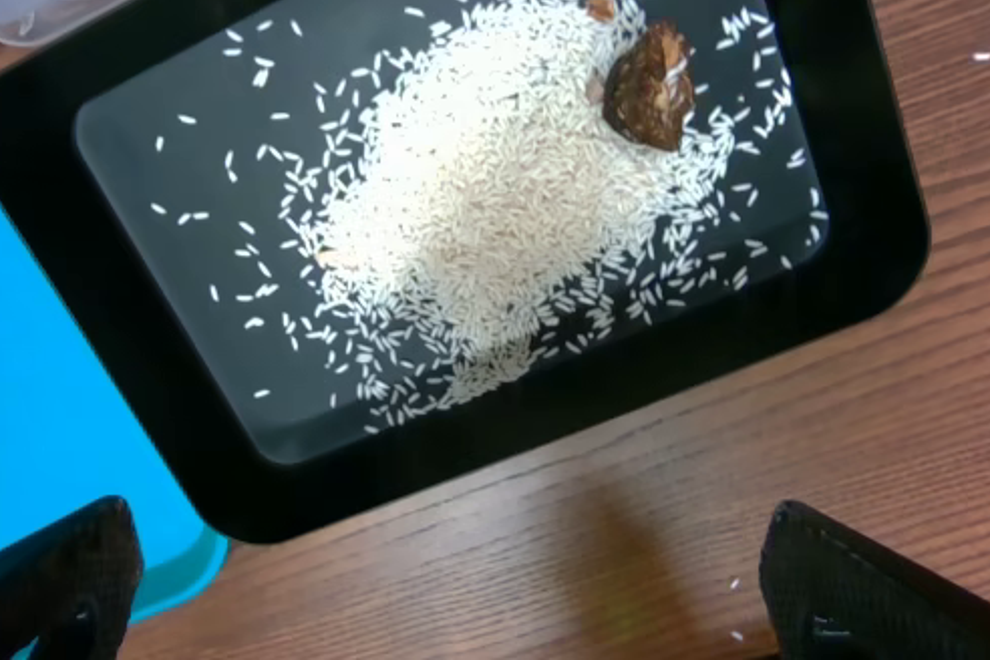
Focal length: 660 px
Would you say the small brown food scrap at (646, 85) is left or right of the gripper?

right

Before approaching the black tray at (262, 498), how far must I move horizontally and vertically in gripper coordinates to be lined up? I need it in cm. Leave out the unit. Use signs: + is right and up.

-8, -11

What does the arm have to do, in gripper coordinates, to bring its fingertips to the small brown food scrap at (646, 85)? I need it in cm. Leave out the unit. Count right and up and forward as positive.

6, 5, 14

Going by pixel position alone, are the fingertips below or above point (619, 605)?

Above.

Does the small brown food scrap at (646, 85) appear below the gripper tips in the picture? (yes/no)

No.

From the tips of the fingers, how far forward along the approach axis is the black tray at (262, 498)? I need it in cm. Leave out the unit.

14

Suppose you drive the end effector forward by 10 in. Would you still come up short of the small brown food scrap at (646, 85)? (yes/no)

No.

